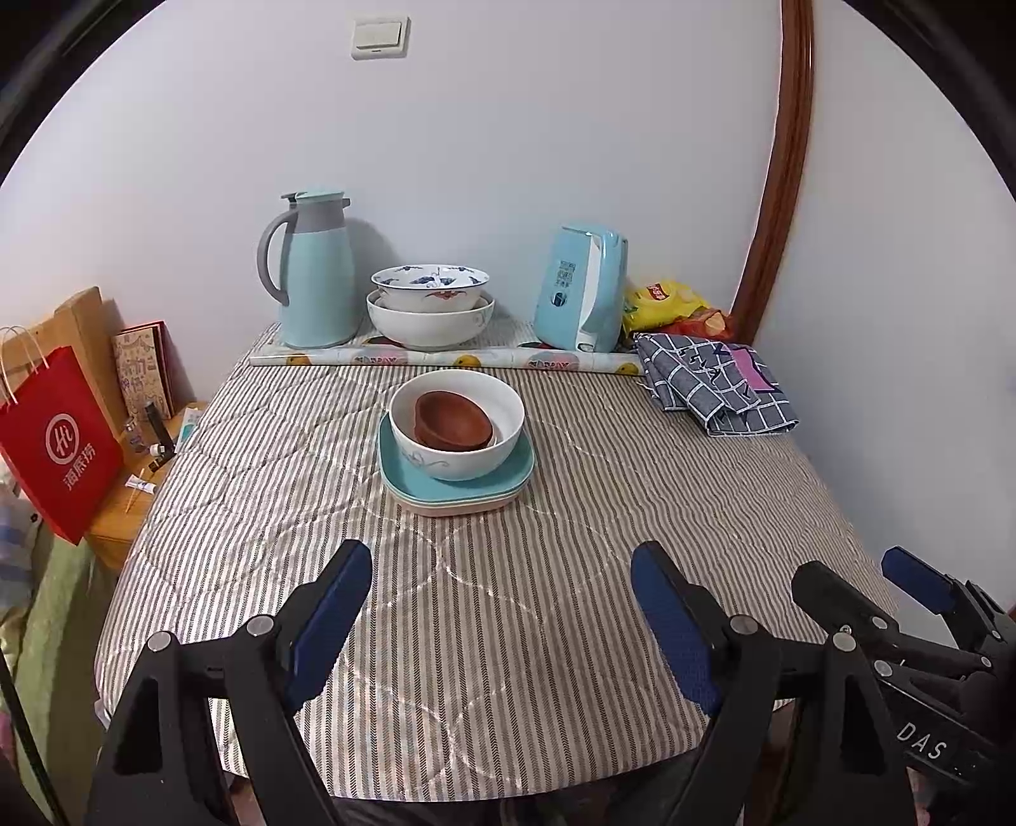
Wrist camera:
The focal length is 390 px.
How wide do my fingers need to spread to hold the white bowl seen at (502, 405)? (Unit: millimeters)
Just about 116 mm.
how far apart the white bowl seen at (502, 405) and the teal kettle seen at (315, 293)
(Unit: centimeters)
I'd say 34.4 cm.
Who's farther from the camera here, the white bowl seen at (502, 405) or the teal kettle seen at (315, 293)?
Farther: the teal kettle
